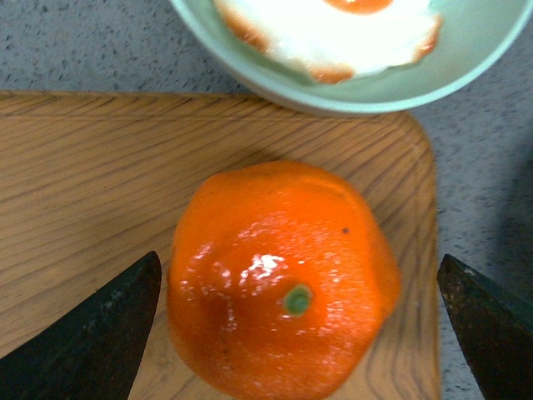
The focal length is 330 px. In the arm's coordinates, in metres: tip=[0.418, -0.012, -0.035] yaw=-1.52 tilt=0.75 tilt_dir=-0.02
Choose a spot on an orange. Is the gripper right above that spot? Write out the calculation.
Orange: at (284, 279)
Going straight down, the gripper lands at: (299, 265)
Gap right in the picture ≈ -0.008 m
Gap up in the picture ≈ -0.005 m
Picture right, in the arm's axes = (cos(yaw), sin(yaw)) = (cos(-1.52), sin(-1.52)) = (0.051, -0.999)
Picture up, in the arm's axes = (-sin(yaw), cos(yaw)) = (0.999, 0.051)
Move = gap right × picture right + gap up × picture up = -0.008 × (0.051, -0.999) + (-0.005) × (0.999, 0.051) = (-0.005, 0.008) m
Target = tip + move = (0.418, -0.012) + (-0.005, 0.008) = (0.413, -0.004) m
Length of the move = √((-0.005)² + 0.008²) = 0.009 m
Lined up (within 0.02 m)? 0.009 < 0.02, so yes
